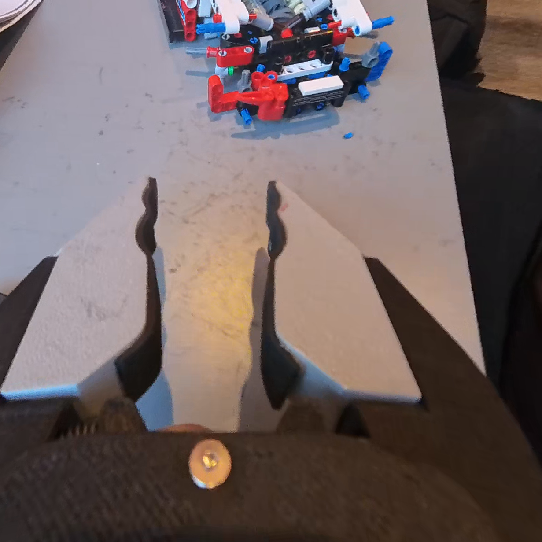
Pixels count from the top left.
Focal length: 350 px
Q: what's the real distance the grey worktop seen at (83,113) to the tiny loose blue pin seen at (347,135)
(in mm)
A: 168
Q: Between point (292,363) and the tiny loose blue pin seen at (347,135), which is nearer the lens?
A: point (292,363)
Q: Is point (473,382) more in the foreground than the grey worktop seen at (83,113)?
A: yes
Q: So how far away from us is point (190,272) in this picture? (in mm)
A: 176
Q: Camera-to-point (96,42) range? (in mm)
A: 224
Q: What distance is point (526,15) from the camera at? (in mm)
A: 1414
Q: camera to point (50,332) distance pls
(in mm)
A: 69
